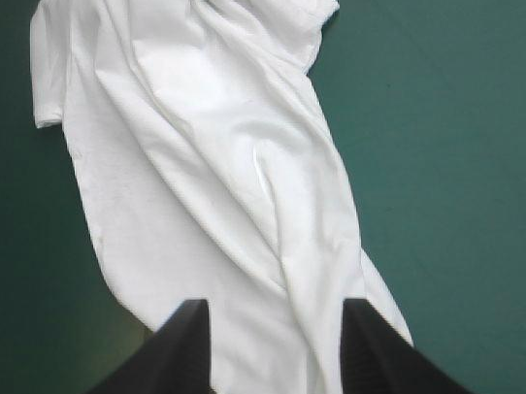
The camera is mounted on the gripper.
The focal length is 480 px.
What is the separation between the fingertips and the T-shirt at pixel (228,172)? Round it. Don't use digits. Twenty-three centimetres.
